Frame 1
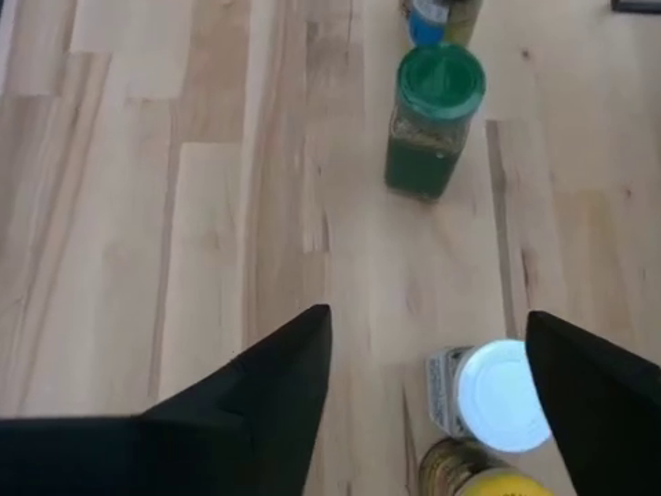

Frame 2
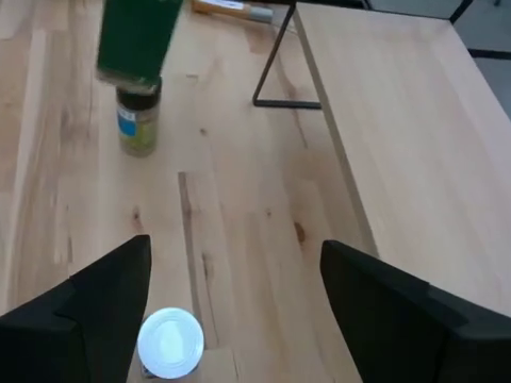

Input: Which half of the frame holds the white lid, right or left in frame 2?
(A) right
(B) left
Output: B
